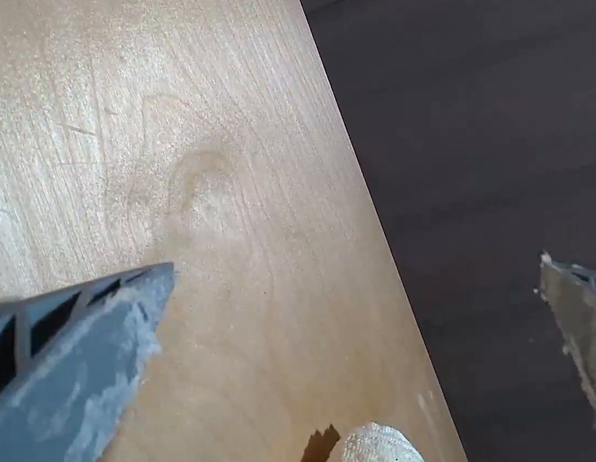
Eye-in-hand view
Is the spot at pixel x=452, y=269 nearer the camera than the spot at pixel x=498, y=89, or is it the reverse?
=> the spot at pixel x=498, y=89
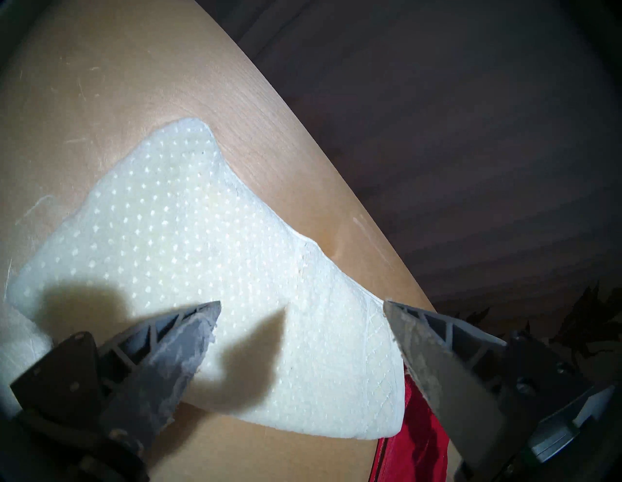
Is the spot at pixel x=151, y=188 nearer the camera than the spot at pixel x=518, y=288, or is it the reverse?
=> the spot at pixel x=151, y=188
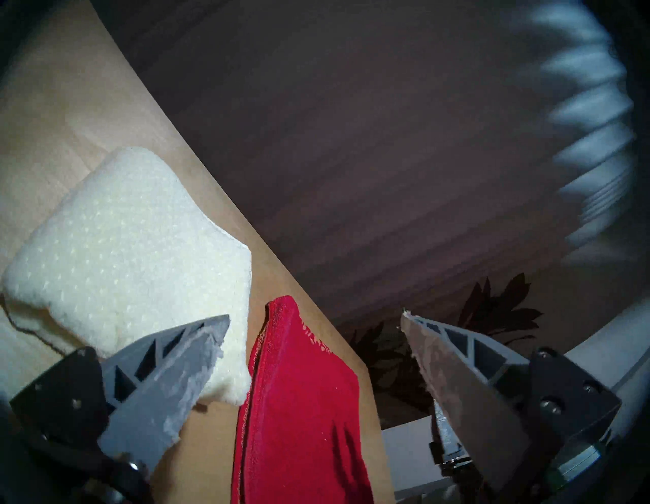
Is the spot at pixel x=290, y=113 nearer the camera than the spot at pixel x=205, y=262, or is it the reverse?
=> the spot at pixel x=205, y=262
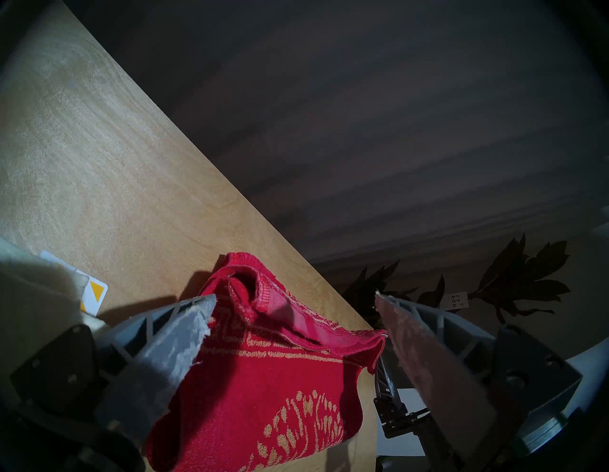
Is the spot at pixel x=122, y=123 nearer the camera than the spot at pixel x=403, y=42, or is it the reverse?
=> the spot at pixel x=122, y=123
